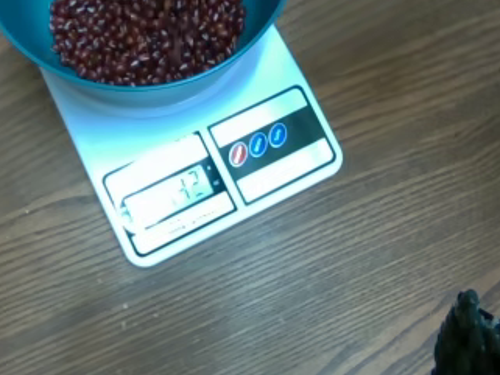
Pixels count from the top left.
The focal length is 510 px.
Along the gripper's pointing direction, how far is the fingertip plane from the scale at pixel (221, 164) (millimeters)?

212mm.

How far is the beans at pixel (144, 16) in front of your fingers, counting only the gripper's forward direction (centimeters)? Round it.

24cm.

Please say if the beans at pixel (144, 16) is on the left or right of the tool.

Left.

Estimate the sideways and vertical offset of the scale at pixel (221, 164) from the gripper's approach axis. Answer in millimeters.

Right 9mm, then down 77mm.

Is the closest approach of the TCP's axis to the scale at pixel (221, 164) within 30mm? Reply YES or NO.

NO.

